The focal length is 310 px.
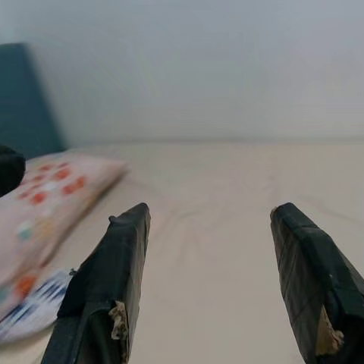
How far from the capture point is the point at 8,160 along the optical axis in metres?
0.15

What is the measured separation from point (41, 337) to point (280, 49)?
35.94 inches

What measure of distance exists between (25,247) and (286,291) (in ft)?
2.17

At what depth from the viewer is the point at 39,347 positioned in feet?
1.65

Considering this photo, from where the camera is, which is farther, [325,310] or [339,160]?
[339,160]

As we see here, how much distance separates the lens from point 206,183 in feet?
2.81

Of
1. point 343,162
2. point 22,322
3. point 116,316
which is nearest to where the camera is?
point 116,316

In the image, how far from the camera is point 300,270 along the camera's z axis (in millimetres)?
78

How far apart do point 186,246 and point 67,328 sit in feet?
2.00

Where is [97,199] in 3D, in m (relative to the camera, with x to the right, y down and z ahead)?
(-0.240, 0.050, 0.869)

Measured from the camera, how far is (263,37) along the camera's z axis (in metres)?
0.88

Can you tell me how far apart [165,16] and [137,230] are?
3.260ft

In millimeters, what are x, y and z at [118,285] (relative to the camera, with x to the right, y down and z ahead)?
(-14, 22, 65)

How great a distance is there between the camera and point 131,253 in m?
0.07

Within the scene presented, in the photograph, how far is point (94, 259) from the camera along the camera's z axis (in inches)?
2.86

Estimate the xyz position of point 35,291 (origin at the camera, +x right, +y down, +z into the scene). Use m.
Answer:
(-0.295, 0.221, 0.617)

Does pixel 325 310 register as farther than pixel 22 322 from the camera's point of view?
No

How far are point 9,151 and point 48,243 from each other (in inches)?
22.78

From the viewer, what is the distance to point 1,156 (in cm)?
15.5

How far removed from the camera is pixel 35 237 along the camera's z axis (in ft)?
2.16

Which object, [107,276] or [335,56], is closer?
[107,276]

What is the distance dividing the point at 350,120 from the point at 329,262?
1.01 m

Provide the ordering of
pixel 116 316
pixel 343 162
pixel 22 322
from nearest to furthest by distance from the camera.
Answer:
1. pixel 116 316
2. pixel 22 322
3. pixel 343 162
